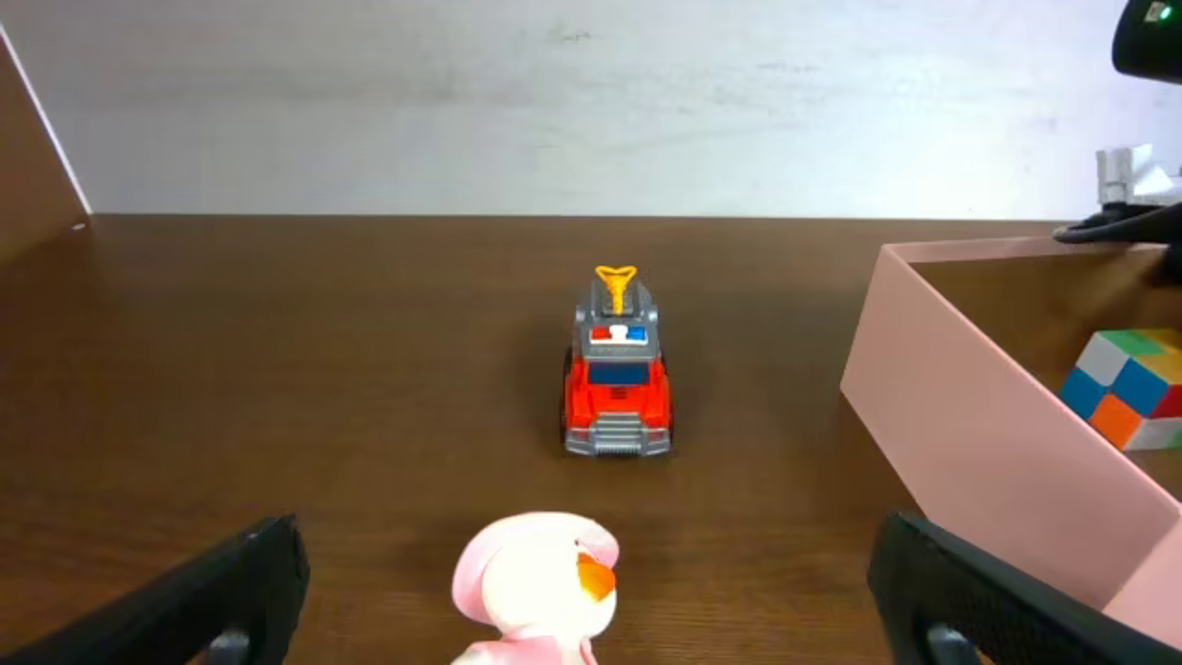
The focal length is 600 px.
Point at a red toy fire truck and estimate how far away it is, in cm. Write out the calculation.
Pixel: (617, 398)
Edges: (617, 268), (617, 453)
Size in pixels = 453 − 268 = 185 px
Real size ≈ 10.7 cm
Depth = focal length × real size / size in pixels = 600 × 10.7 / 185 = 34.7 cm
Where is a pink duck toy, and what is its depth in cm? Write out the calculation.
Pixel: (536, 579)
Edges: (453, 588), (614, 588)
Size in pixels = 614 − 453 = 161 px
Real size ≈ 6.7 cm
Depth = focal length × real size / size in pixels = 600 × 6.7 / 161 = 25.0 cm
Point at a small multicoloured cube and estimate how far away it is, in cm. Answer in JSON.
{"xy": [1121, 388], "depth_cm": 33.4}
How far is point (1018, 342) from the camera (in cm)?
35.1
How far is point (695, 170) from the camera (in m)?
0.601
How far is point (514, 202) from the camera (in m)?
0.625
